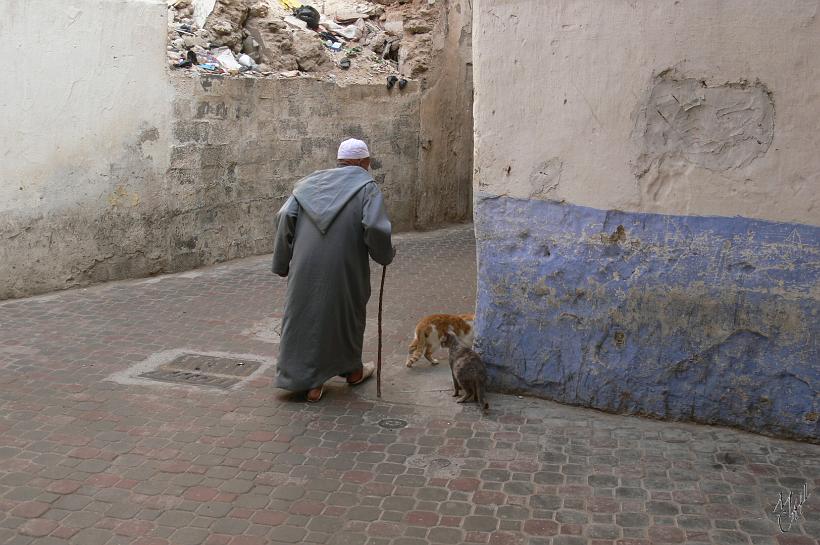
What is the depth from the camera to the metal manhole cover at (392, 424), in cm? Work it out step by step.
Edge pixels: (377, 423), (407, 424)
True size across the view: about 17.5 cm
Size in the image = sqrt((407 - 377)^2 + (424 - 423)^2) = 30 px
Focal length: about 910 px
Depth = focal length * true size / size in the image = 910 * 17.5 / 30 = 530.8 cm
